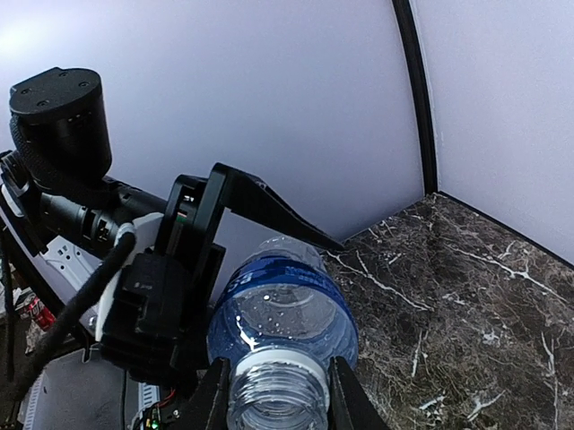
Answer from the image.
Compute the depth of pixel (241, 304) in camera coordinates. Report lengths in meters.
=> Around 0.109 meters.
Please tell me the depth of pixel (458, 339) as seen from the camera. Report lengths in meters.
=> Maybe 0.402 meters.
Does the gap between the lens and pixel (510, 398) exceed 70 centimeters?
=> nope
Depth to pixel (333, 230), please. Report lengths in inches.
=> The camera is 29.3 inches from pixel (333, 230).
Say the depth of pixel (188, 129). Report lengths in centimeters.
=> The depth is 54.7 centimeters.
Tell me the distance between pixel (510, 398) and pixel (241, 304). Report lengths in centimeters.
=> Close to 43.7 centimeters.
